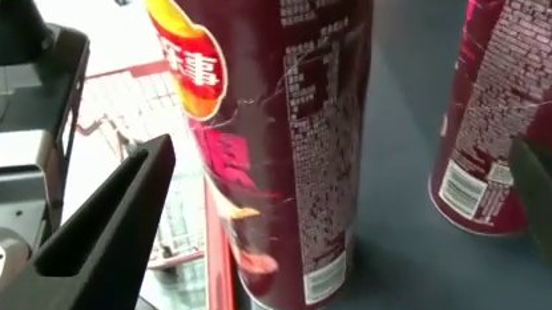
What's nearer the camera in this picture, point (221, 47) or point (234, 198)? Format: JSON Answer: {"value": "point (221, 47)"}
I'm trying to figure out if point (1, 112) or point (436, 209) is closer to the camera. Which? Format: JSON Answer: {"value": "point (436, 209)"}
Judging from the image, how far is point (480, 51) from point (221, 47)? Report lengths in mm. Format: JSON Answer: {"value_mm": 136}
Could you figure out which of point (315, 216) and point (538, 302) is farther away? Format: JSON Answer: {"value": "point (538, 302)"}
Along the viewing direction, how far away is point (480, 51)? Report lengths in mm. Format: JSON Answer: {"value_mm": 193}
